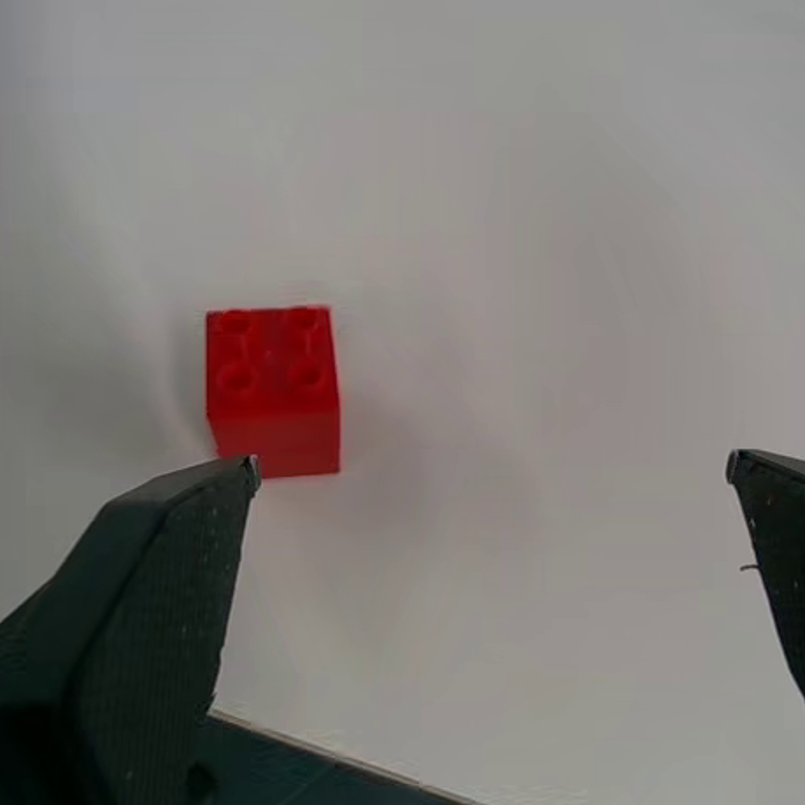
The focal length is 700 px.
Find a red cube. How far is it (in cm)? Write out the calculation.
Position in the image: (272, 388)
Opposite edges: (206, 396), (339, 389)
Span in the image = √((339 - 206)² + (396 - 389)²) = 133 px
Real span ≈ 2.8 cm
Distance = focal length × real span / span in the image = 700 × 2.8 / 133 = 14.7 cm
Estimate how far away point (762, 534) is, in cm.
9.5
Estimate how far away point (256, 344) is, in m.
0.15
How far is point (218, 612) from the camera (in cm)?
8.5
